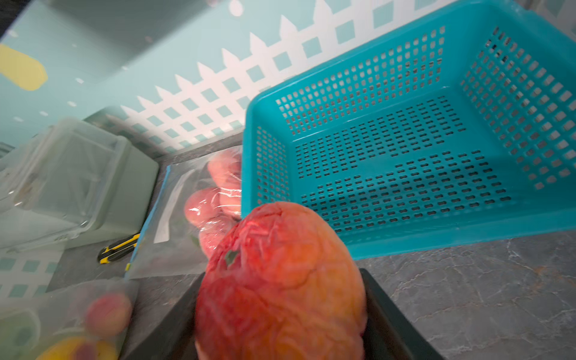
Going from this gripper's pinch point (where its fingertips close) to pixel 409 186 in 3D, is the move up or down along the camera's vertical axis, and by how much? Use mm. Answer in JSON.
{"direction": "up", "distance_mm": 34}

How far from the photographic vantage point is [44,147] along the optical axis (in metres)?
0.381

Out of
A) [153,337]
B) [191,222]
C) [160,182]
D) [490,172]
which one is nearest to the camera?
[153,337]

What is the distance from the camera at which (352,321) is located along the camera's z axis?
66 mm

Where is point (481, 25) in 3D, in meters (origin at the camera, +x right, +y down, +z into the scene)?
(0.255, -0.179, 0.259)

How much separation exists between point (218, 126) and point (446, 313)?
54.8 cm

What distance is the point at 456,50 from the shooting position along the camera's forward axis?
291mm

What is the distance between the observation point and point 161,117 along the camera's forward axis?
51.2 cm

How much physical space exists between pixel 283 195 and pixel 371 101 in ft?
0.699

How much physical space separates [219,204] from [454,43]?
43.6cm

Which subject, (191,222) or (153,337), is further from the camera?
(191,222)

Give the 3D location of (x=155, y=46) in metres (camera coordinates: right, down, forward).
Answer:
(-0.238, -0.221, 0.375)

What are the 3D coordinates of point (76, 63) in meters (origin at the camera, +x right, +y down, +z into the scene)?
(-0.408, -0.204, 0.397)

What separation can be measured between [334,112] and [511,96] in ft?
0.720

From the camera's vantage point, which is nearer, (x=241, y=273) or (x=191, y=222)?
(x=241, y=273)

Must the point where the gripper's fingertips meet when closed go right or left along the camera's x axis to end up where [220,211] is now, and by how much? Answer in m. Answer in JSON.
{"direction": "left", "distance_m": 0.115}

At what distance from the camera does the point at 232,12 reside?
333mm

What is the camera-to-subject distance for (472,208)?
24.7 centimetres

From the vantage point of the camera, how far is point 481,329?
0.207m

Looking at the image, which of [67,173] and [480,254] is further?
[67,173]

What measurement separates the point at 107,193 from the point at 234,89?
13.61 inches

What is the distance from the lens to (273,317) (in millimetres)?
61

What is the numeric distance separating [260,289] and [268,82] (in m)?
0.435

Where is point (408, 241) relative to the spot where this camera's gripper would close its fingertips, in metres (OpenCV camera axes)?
(0.108, 0.004, 0.081)

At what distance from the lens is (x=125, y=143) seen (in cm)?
48.9

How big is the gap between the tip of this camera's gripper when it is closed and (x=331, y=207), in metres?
0.239

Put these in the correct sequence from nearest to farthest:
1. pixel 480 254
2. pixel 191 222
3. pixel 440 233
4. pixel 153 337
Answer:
pixel 153 337, pixel 440 233, pixel 480 254, pixel 191 222
